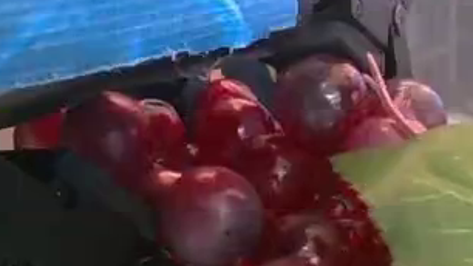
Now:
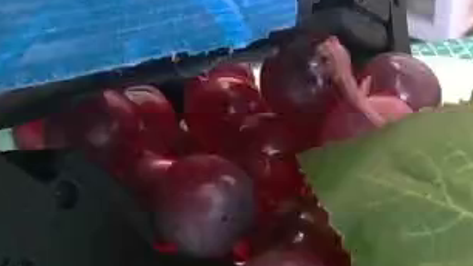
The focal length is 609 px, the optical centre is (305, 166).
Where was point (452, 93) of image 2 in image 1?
out of view
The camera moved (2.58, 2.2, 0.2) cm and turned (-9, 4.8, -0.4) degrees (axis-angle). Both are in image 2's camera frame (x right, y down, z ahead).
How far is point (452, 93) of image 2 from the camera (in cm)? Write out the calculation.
Same point in image 1: out of view, so can't triangulate
Depth ≈ 27.4 cm
